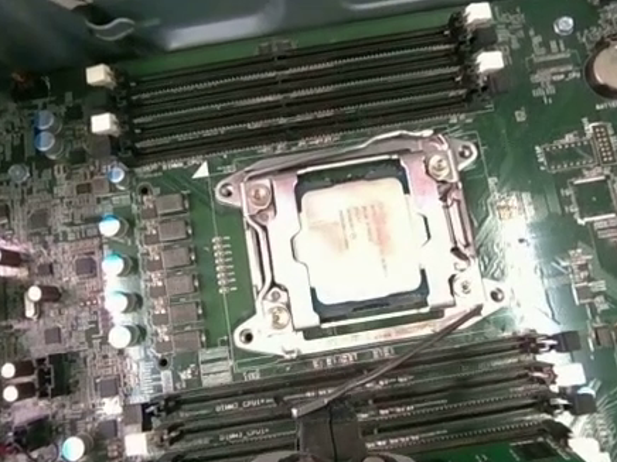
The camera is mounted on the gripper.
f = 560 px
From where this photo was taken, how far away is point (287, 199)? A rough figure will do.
Roughly 8 inches from the viewpoint.
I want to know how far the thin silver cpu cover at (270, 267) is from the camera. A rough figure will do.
About 8 inches from the camera.
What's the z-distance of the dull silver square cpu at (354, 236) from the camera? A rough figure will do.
Roughly 8 inches.
